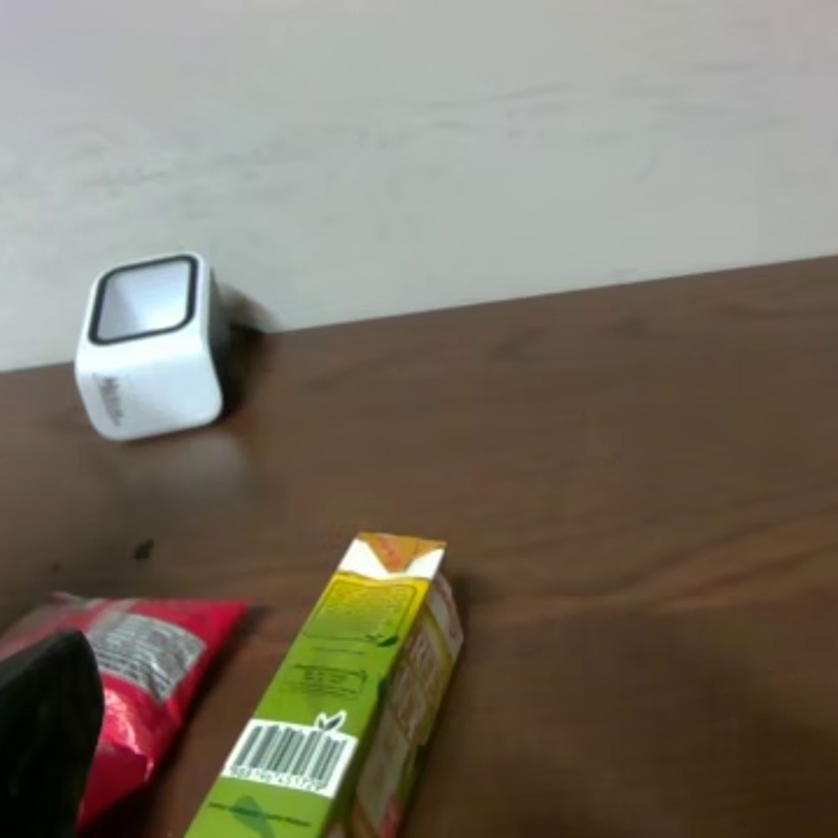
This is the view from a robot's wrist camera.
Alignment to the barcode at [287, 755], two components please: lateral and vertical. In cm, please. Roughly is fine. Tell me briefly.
5 centimeters to the left and 11 centimeters down.
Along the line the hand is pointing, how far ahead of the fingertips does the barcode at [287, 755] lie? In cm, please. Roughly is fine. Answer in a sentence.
That'd be 9 centimeters.
